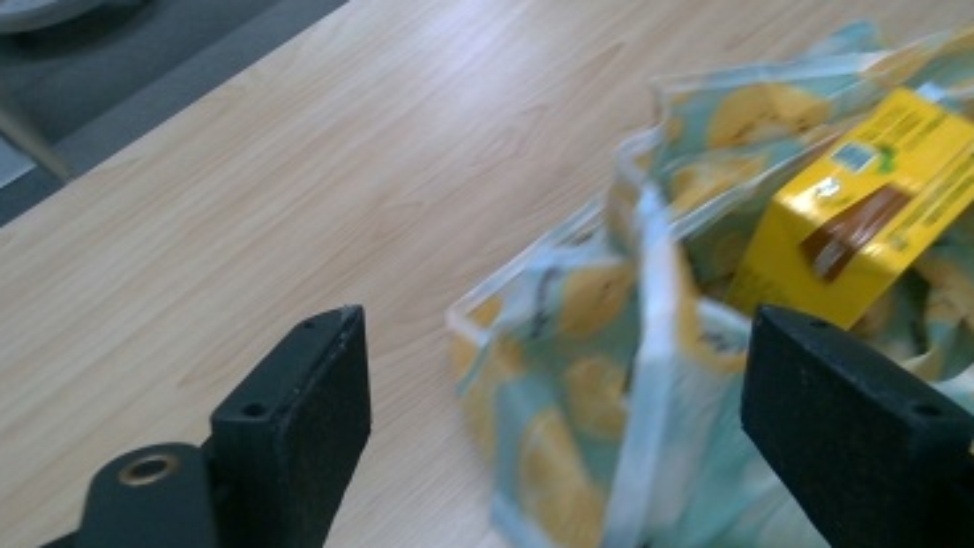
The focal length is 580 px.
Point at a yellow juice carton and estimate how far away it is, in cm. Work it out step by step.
Pixel: (866, 207)
Opposite edges: (813, 164), (911, 261)
Apparent span = √((911 - 813)² + (261 - 164)²) = 138 px
Actual span ≈ 3.9 cm
Depth = focal length × actual span / apparent span = 580 × 3.9 / 138 = 16.4 cm
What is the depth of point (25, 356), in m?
0.31
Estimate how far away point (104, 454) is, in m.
0.28
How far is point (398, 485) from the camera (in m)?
0.25
